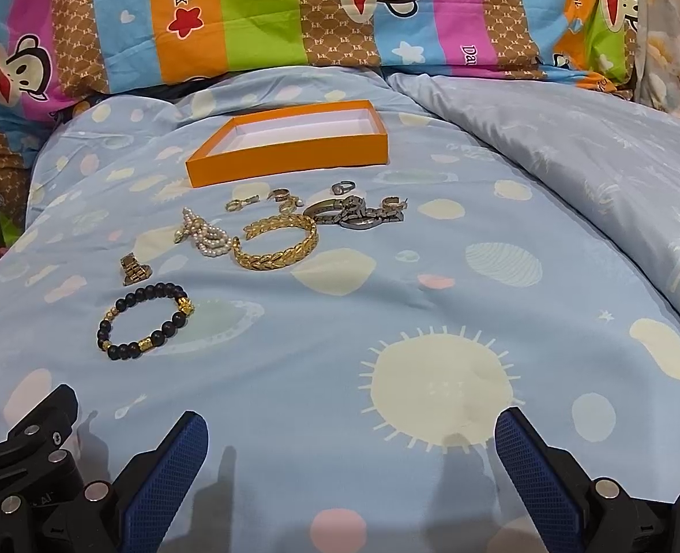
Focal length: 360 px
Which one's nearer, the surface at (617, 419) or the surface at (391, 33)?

The surface at (617, 419), I think.

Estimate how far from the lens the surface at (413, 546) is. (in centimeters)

Its depth is about 9.1 centimeters.

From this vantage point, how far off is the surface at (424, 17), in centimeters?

About 59.3 centimeters from the camera.

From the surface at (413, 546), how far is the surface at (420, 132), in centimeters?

Approximately 43.5 centimeters.

